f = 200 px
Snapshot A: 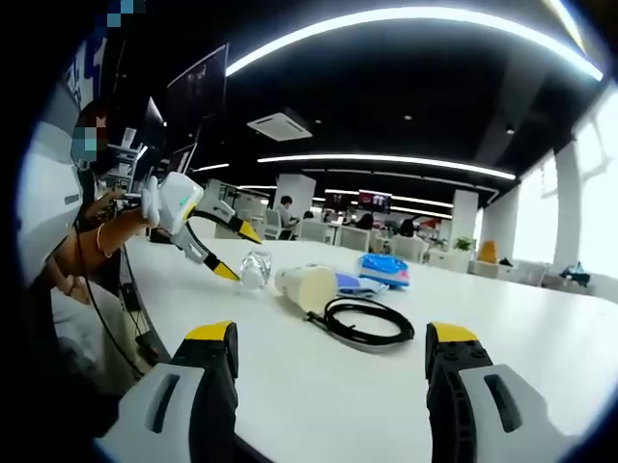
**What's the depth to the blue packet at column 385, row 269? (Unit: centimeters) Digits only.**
50.0

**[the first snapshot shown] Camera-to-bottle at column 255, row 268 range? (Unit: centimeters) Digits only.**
32.3

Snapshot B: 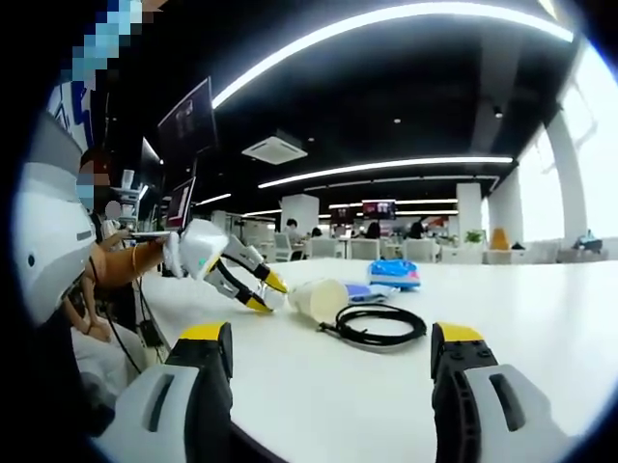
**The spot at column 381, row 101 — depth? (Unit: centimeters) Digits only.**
234.6

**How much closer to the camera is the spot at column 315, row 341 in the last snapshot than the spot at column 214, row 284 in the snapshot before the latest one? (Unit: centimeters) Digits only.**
8.0

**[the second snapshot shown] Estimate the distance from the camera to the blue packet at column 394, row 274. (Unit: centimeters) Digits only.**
49.4

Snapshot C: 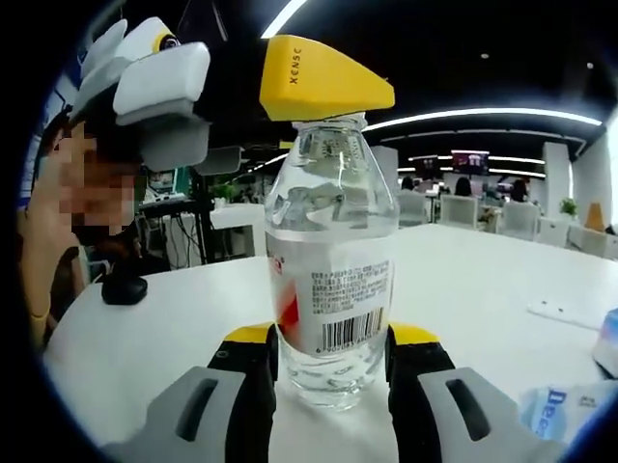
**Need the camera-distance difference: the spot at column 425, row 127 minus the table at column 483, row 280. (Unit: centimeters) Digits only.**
341.6

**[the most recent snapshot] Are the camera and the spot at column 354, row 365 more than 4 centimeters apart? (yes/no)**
yes

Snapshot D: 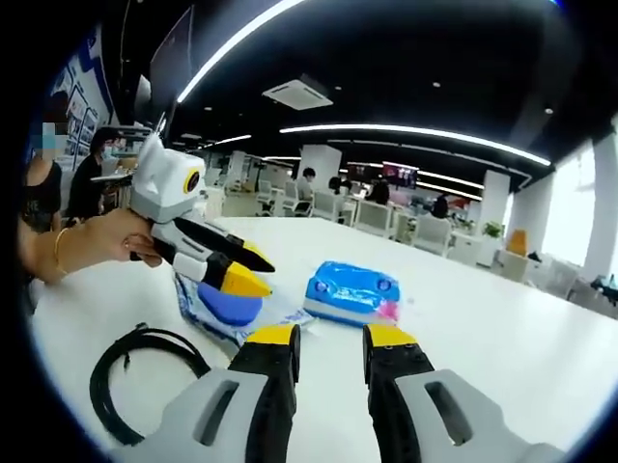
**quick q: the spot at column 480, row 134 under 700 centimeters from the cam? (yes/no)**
yes

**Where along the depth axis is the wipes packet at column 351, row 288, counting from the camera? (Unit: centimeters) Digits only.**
27.2

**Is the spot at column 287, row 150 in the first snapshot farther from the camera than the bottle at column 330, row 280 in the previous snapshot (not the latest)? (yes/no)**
yes

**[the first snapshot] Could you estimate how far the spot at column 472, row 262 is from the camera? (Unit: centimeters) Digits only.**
266.8

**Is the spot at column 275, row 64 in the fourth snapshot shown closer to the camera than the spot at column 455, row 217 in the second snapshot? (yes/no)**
yes

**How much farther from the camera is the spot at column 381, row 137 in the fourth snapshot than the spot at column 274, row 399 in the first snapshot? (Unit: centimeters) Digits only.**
420.4

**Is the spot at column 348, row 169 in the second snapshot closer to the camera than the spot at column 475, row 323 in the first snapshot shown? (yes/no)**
no

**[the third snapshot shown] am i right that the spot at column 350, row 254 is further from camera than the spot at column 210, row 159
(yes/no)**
no

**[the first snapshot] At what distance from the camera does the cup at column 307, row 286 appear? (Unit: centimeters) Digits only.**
27.7

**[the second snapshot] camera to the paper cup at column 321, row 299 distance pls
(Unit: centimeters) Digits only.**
28.7

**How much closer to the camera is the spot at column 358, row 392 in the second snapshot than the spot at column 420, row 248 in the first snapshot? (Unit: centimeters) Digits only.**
257.0

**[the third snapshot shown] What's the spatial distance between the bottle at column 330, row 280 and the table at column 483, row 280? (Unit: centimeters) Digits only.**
34.8

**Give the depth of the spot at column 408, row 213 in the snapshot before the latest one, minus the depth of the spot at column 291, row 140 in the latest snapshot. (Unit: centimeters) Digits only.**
-231.7

